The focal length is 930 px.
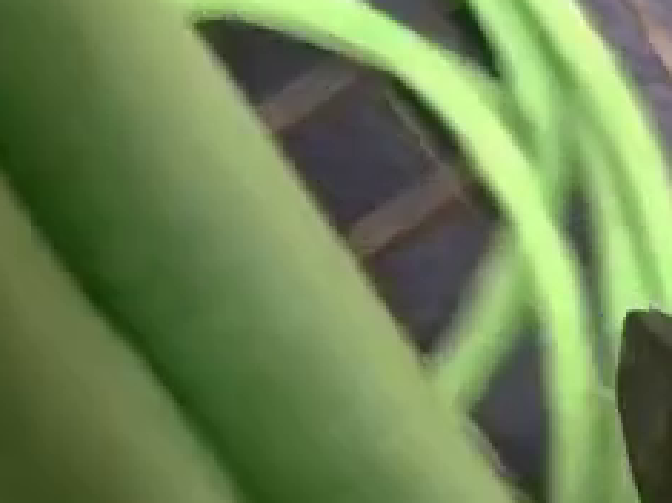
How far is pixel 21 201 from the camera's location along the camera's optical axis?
62mm

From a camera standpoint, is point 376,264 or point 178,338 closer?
point 178,338

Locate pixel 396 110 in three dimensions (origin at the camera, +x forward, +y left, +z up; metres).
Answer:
(0.170, -0.011, 0.026)

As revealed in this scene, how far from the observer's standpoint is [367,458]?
2.97 inches

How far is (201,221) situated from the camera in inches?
2.62

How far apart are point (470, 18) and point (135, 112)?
11.0cm

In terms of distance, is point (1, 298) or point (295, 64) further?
point (295, 64)

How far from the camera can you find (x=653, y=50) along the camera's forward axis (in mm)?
164

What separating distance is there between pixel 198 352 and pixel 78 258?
11 mm

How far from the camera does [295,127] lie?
173mm

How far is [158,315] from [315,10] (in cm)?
10.1

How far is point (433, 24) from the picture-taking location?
163 millimetres

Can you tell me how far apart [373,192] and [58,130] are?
0.116 m

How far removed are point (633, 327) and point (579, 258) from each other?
0.209 ft

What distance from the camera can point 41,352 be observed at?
0.061m

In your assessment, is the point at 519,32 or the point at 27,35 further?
the point at 519,32

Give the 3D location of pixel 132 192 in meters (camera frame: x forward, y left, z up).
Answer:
(0.064, 0.014, 0.004)

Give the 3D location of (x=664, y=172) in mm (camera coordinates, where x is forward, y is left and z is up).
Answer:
(156, -55, 13)

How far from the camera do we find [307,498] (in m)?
0.074

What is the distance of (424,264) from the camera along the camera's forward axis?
17.8cm

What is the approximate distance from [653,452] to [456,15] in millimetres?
91
